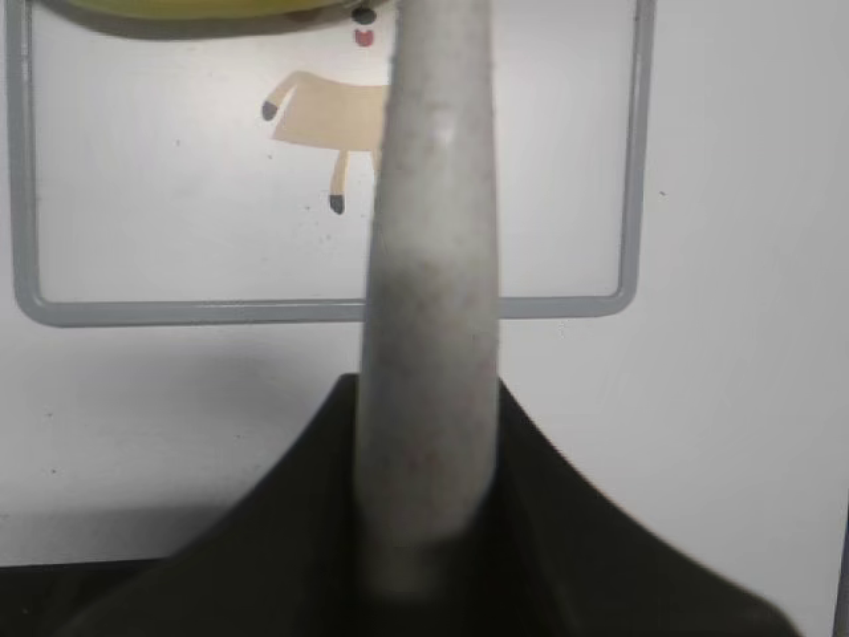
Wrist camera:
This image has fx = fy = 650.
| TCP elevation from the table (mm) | 124 |
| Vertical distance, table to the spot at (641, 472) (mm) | 0 |
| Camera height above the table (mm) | 239 |
